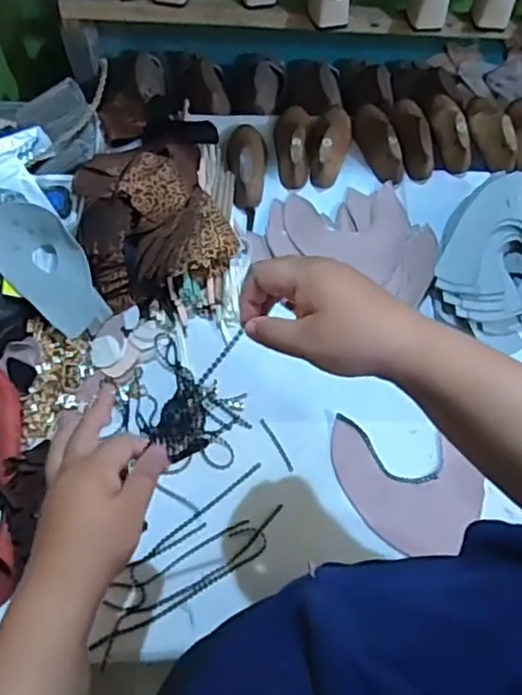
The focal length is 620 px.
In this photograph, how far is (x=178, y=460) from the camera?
2.209 ft

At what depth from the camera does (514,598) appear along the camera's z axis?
0.30 m

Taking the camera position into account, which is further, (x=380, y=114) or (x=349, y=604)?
(x=380, y=114)

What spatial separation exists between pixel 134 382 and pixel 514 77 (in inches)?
36.39

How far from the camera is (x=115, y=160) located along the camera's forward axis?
0.75 m

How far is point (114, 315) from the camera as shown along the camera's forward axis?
72.6 centimetres

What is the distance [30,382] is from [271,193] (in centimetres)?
39.2

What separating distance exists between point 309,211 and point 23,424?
433 millimetres

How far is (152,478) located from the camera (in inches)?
19.11

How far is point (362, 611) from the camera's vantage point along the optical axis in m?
0.35

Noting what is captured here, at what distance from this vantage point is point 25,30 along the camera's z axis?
1191 mm

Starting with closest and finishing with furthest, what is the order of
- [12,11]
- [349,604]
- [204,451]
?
[349,604], [204,451], [12,11]

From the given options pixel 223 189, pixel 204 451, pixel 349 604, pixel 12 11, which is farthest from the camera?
pixel 12 11

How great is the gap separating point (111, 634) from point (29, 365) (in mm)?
291

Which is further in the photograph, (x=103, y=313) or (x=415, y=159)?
(x=415, y=159)

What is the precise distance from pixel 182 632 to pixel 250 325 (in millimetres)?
345

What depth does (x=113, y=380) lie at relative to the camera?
71.1 centimetres

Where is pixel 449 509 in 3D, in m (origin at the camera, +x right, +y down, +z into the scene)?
(0.196, 0.168, 0.645)

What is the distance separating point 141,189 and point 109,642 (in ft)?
1.60

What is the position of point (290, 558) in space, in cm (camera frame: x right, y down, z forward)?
(3.0, 21.1, 63.3)

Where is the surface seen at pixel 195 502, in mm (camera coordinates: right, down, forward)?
(-67, 160, 652)

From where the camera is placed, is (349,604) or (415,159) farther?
(415,159)

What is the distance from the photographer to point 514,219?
743 millimetres
